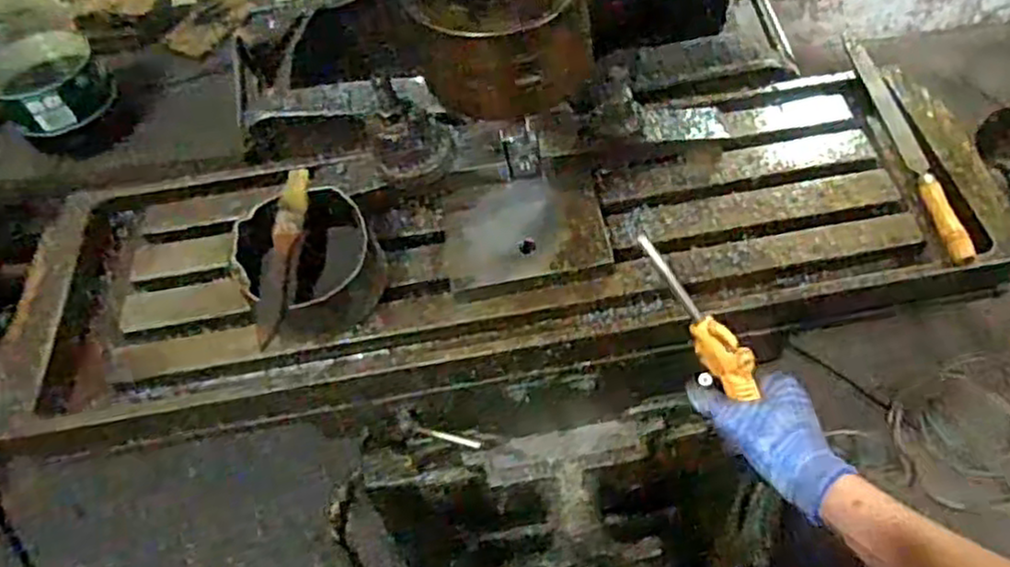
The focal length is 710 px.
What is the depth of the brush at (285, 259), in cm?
52.7
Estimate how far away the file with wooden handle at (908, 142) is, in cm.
62.9
